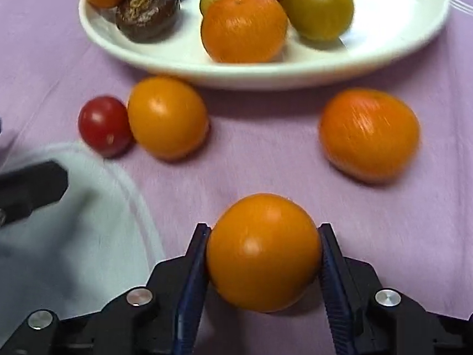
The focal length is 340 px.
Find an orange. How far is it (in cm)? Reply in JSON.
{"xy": [263, 251], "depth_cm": 9.5}
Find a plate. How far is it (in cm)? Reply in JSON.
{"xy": [401, 3], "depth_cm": 20.7}
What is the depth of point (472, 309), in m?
0.105
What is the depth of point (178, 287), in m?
0.085
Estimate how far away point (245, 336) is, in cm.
11.0
